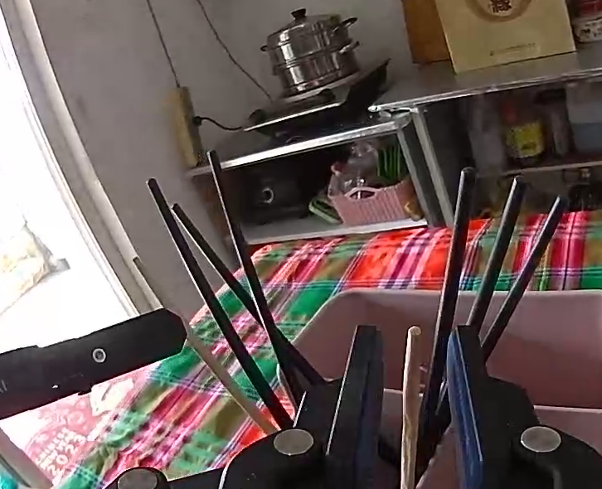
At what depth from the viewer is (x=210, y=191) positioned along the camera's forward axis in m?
1.591

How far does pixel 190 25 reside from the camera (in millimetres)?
1505

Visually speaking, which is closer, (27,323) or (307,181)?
(307,181)

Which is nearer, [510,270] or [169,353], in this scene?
[169,353]

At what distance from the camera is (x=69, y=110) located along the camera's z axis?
1231 mm

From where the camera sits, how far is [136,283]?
1470 millimetres

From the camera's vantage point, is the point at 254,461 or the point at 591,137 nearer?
the point at 254,461

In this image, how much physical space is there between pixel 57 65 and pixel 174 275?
27.12 inches

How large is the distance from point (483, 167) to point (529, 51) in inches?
15.88

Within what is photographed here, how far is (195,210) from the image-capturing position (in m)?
1.551

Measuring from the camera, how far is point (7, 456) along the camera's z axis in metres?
1.050

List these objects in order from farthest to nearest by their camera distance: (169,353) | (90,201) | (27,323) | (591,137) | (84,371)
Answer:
(27,323) → (90,201) → (591,137) → (169,353) → (84,371)

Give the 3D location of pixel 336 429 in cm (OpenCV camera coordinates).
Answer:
(0.5, 3.2, 8.3)

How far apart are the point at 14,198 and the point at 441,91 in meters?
3.500

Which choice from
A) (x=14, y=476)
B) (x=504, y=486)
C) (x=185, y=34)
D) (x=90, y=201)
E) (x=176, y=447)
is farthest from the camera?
(x=185, y=34)

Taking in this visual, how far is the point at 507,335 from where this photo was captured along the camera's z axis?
0.709 feet

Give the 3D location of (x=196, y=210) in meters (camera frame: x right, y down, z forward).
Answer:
(-0.326, -0.099, 1.556)

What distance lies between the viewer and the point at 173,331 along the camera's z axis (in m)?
0.191

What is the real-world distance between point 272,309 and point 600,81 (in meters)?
1.104

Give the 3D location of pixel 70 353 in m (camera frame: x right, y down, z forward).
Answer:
(-0.080, 0.037, 0.159)

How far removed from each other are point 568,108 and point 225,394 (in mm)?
1194

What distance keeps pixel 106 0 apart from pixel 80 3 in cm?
8.9

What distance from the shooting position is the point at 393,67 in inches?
59.72
